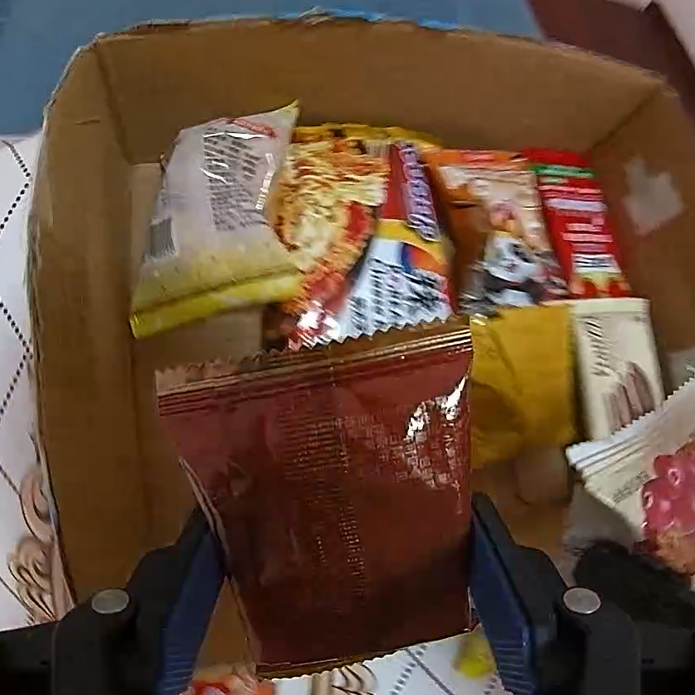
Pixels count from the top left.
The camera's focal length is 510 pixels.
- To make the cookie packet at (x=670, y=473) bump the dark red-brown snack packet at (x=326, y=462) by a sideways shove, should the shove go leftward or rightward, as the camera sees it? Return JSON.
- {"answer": "leftward"}
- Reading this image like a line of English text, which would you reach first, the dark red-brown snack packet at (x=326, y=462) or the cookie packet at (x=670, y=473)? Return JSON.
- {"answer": "the dark red-brown snack packet"}
